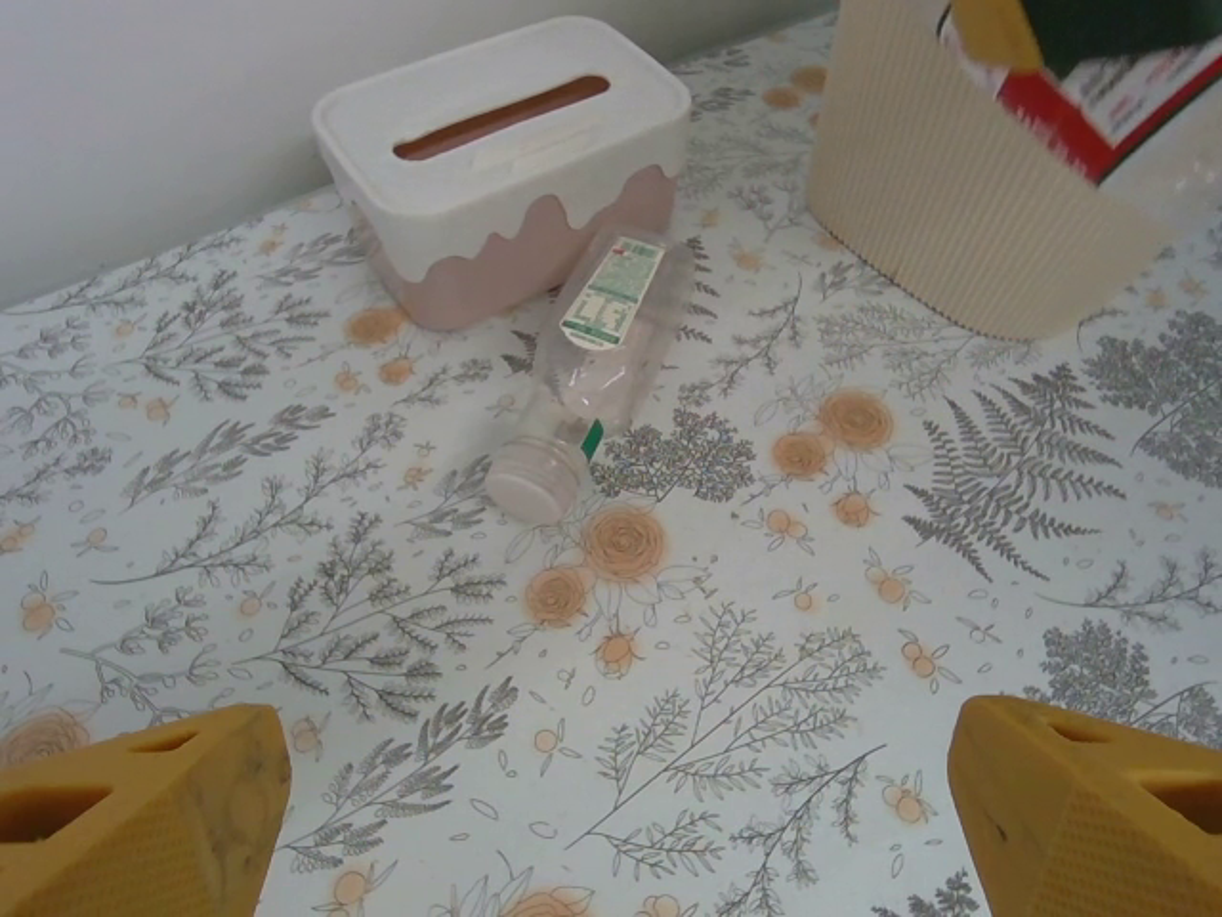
How much jaw opening does the green label @ (596, 323) require?
Answer:
Edge to edge, the green label @ (596, 323) spans 1.1 inches.
Work out how far the bare floral cloth is from the camera's viewpoint.
Answer:
From where the picture was taken, the bare floral cloth is about 12.8 inches away.
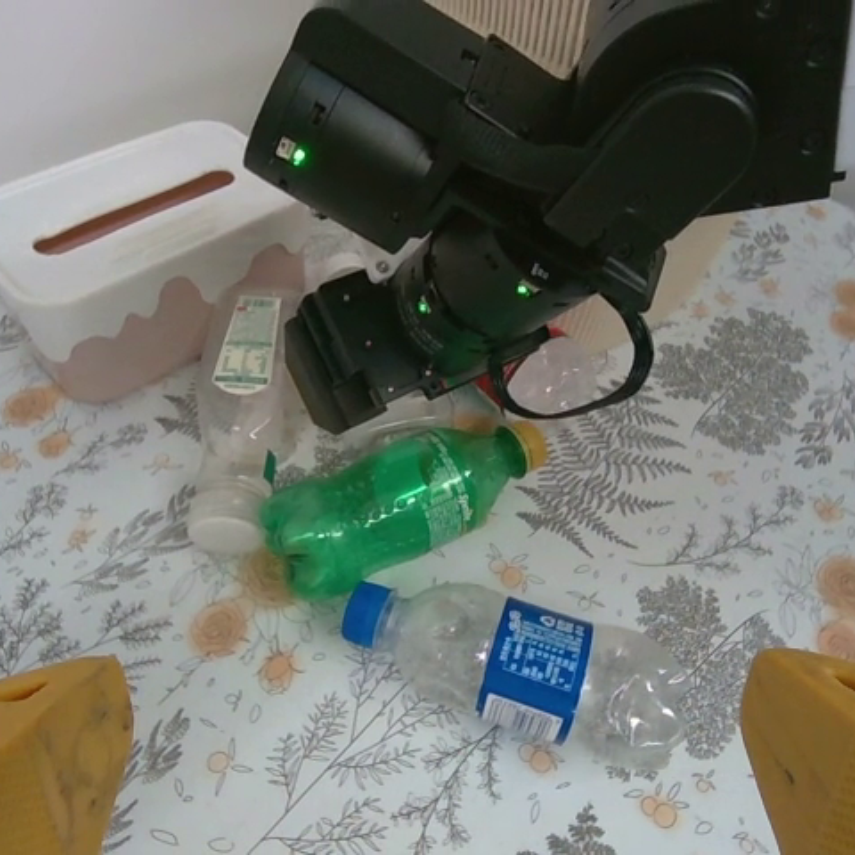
How much jaw opening does the glossy green bottle require?
Answer:
Edge to edge, the glossy green bottle spans 2.2 inches.
Work out how far the yellow cap @ (533, 444) is from the camera's viewpoint.
Answer:
From where the picture was taken, the yellow cap @ (533, 444) is about 15.6 inches away.
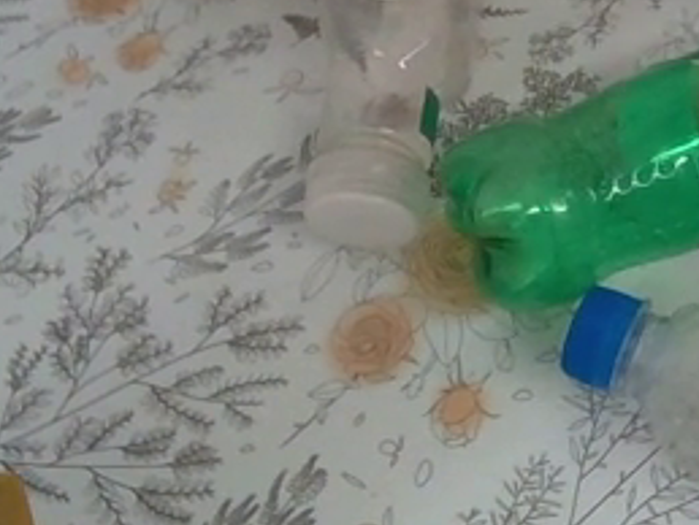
How much jaw opening does the blue cap @ (608, 320) require?
Answer:
Edge to edge, the blue cap @ (608, 320) spans 0.8 inches.
Work out how far the blue cap @ (608, 320) is from the camera's viewpoint.
Answer:
From where the picture was taken, the blue cap @ (608, 320) is about 12.5 inches away.
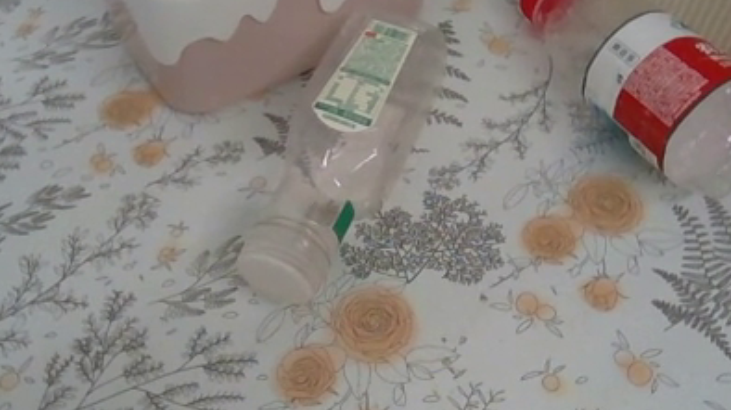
Work out how far the green label @ (347, 106) is from the camera's viewpoint.
Answer:
From where the picture was taken, the green label @ (347, 106) is about 13.9 inches away.
